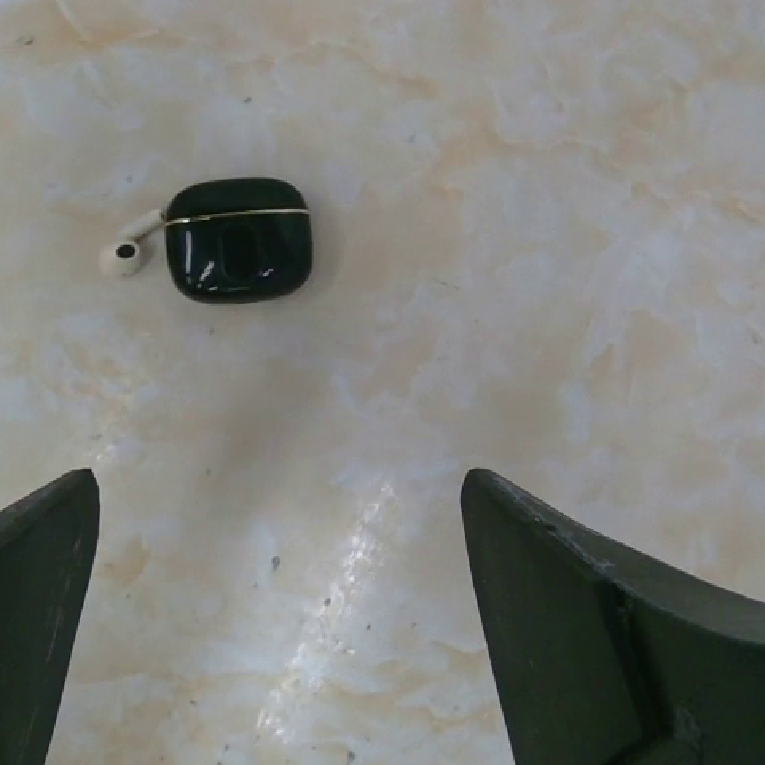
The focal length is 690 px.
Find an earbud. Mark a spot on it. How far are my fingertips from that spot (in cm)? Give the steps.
Where the fingertips would meet: pixel (280, 482), depth ≈ 14.9 cm
Earbud: pixel (121, 255), depth ≈ 25.6 cm
Ahead = object depth - fingertip depth = 25.6 - 14.9 = 10.7 cm
Right of the fingertips ≈ -6.2 cm
Down from the fingertips ≈ -6.9 cm
Straight-line distance = √(ahead² + right² + down²) = √(10.7² + (-6.2)² + (-6.9)²) = 14.2 cm
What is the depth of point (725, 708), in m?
0.059
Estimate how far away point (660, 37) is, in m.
0.278
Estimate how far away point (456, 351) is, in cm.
27.4
